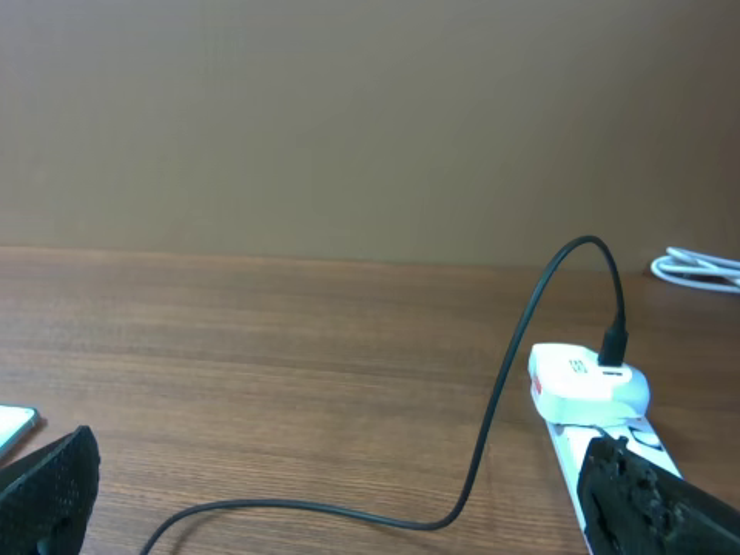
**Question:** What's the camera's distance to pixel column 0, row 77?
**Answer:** approx. 0.566 m

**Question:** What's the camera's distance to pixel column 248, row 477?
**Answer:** approx. 0.323 m

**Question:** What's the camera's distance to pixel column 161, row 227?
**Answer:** approx. 0.642 m

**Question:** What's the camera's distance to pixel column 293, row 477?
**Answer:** approx. 0.324 m

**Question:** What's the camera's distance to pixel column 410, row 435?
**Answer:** approx. 0.364 m

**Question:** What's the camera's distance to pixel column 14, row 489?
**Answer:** approx. 0.068 m

